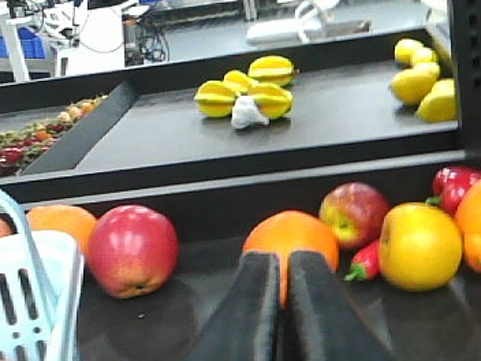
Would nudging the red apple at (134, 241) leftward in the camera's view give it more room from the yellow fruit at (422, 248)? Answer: yes
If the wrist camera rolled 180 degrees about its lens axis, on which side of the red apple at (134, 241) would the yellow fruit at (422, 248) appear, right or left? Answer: left
